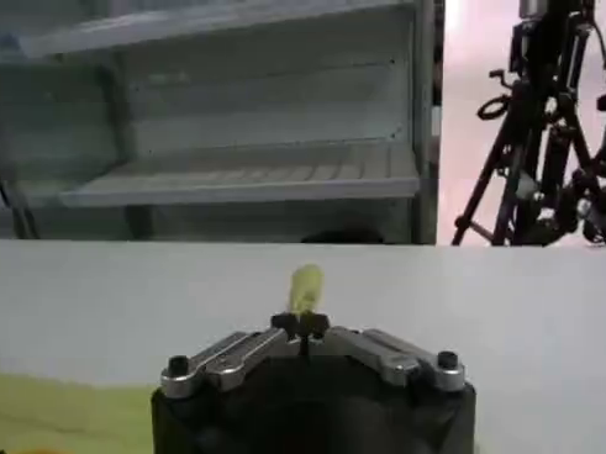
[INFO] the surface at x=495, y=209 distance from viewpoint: 1.146 metres
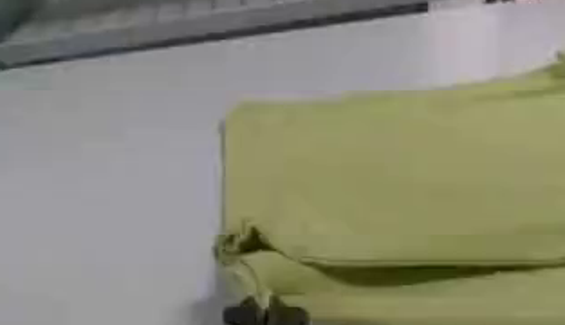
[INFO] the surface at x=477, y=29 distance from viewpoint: 0.611 metres
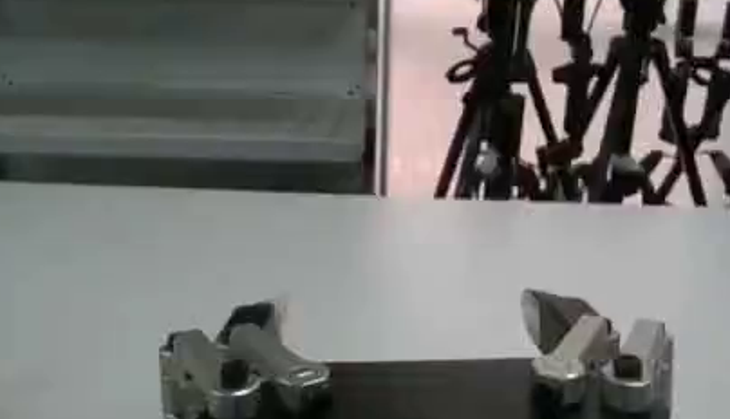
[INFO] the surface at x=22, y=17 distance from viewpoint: 1.310 metres
